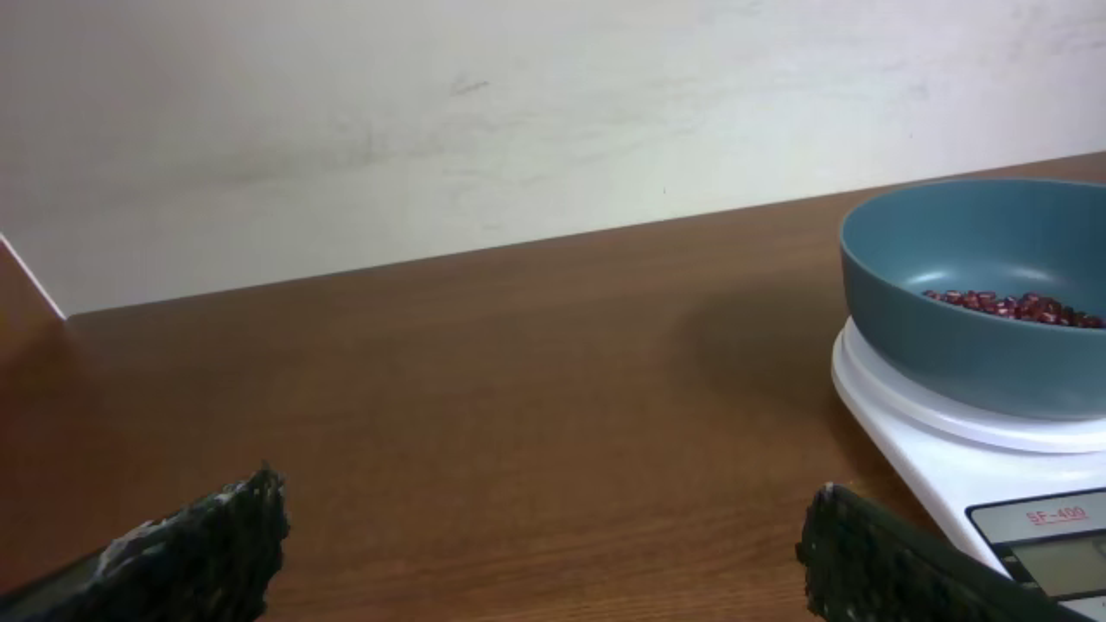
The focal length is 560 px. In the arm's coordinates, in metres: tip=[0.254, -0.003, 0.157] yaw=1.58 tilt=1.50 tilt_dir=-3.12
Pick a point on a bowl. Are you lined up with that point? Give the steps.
Bowl: at (968, 329)
Where the gripper would land if lowered vertically: below the image
Error right in the image ≈ 0.165 m
Error up in the image ≈ 0.133 m
Image right, in the arm's axes = (cos(yaw), sin(yaw)) = (cos(1.58), sin(1.58)) = (-0.009, 1.000)
Image up, in the arm's axes = (-sin(yaw), cos(yaw)) = (-1.000, -0.009)
Move = error right × image right + error up × image up = 0.165 × (-0.009, 1.000) + 0.133 × (-1.000, -0.009) = (-0.134, 0.164) m
Target = tip + move = (0.254, -0.003) + (-0.134, 0.164) = (0.120, 0.161) m
Distance to move = √((-0.134)² + 0.164²) = 0.212 m
Lined up (within 0.02 m)? 0.212 ≥ 0.02, so no
